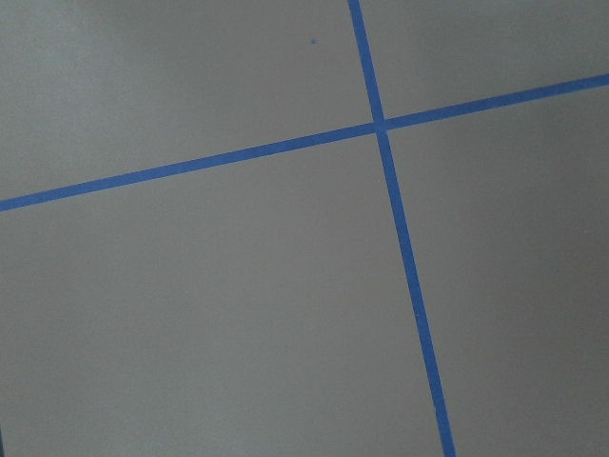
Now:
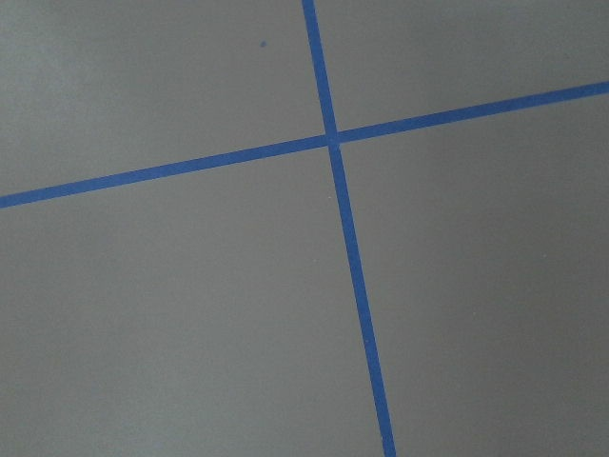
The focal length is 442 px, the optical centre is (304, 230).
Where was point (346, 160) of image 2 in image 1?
[394, 146]
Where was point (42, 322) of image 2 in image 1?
[108, 303]
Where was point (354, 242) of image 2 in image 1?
[403, 222]
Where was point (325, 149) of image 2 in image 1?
[374, 135]
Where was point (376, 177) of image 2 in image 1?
[422, 161]
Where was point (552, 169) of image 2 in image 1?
[590, 151]
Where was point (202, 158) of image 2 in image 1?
[258, 147]
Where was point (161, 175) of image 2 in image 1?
[220, 164]
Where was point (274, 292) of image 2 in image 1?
[327, 272]
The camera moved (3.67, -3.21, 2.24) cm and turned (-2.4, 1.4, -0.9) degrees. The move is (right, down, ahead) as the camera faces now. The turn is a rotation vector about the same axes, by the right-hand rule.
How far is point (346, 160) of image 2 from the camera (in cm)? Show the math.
In image 1: (394, 146)
Lens distortion: small
Without the rotation = (394, 146) rotated by (2.4, -1.4, 0.9) degrees = (385, 128)
Shift in x = 385 - 346 = 39 px
Pixels from centre = 385 - 304 = 81 px
Depth = (focal length * move right - pixels from centre * move ahead) / shift = (442 * 3.67 - 81 * 2.24) / 39 = (1622.14 - 181.44) / 39 = 1440.7 / 39 = 36.9 cm
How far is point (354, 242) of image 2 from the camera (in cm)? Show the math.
In image 1: (403, 222)
Lens distortion: small
Without the rotation = (403, 222) rotated by (2.4, -1.4, 0.9) degrees = (392, 205)
Shift in x = 392 - 354 = 38 px
Pixels from centre = 392 - 304 = 88 px
Depth = (focal length * move right - pixels from centre * move ahead) / shift = (442 * 3.67 - 88 * 2.24) / 38 = (1622.14 - 197.12) / 38 = 1425.02 / 38 = 37.5 cm
